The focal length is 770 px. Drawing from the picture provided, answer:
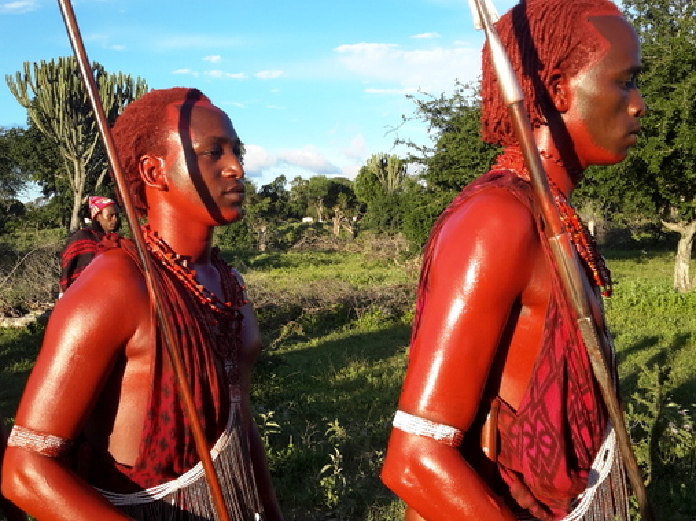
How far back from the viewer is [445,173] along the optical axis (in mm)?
17251

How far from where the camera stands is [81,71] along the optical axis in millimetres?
1416

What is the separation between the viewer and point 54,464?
1486mm

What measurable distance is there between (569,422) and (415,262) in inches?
683

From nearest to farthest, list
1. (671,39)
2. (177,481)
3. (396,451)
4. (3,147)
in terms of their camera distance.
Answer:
(396,451) < (177,481) < (671,39) < (3,147)

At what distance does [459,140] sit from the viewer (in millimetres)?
17083

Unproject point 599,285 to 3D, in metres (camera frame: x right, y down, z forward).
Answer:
(0.55, 0.06, 1.70)

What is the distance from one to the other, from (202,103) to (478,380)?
102cm

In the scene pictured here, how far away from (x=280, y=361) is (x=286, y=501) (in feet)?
10.8

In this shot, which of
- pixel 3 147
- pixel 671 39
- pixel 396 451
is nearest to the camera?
pixel 396 451

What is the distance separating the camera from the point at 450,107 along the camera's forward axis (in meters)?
18.2

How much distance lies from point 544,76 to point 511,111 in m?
0.37

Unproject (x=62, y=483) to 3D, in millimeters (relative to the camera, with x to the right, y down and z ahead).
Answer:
(-546, 426, 1469)

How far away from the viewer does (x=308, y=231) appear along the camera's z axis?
2987cm

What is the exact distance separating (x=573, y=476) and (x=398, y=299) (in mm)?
11428

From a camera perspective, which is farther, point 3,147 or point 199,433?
point 3,147

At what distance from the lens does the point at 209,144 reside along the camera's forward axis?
74.0 inches

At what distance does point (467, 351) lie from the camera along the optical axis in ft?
4.49

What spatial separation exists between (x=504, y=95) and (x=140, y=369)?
946 mm

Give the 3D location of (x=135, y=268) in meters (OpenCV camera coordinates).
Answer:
(-0.46, 0.02, 1.67)

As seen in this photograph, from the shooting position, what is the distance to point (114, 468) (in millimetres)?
1667

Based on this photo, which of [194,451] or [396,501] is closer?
[194,451]

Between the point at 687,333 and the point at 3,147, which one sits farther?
the point at 3,147
